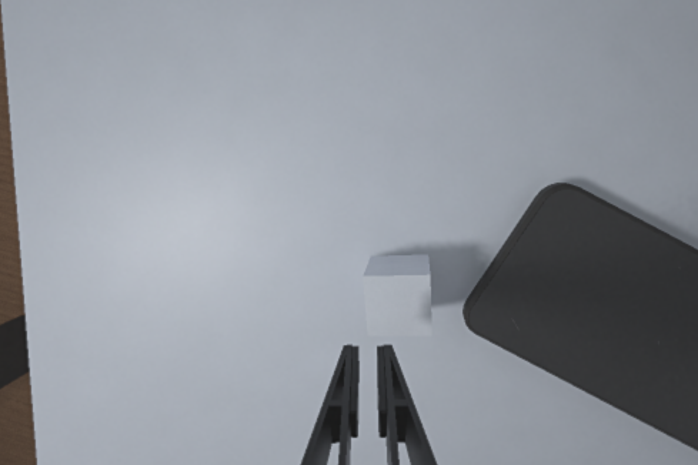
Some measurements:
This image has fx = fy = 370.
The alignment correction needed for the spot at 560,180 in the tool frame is eight centimetres to the right and four centimetres up.
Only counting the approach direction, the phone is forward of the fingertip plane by three centimetres.
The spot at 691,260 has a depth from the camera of fourteen centimetres.
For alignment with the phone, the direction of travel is right.
